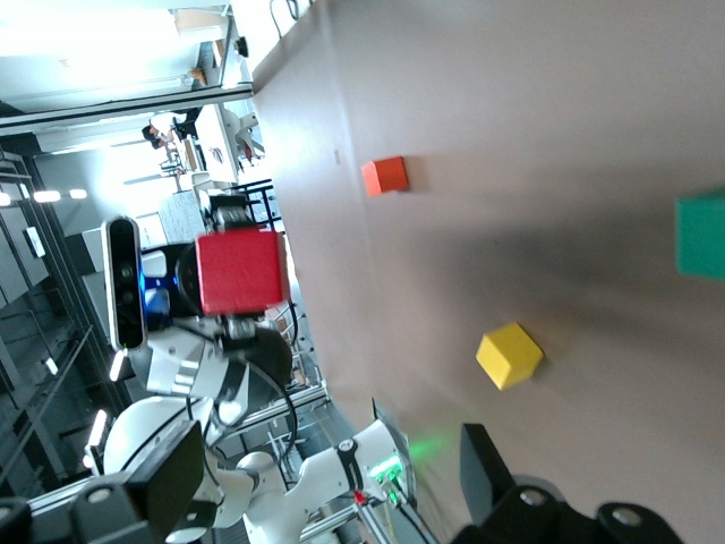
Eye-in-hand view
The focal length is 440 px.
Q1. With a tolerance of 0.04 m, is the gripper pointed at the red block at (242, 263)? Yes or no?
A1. no

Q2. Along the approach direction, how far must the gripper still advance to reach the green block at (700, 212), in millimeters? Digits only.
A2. 97

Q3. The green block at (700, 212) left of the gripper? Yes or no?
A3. no

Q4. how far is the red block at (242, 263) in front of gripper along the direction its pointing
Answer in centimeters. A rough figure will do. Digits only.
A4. 12

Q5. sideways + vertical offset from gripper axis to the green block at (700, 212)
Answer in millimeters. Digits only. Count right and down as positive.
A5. [207, -85]

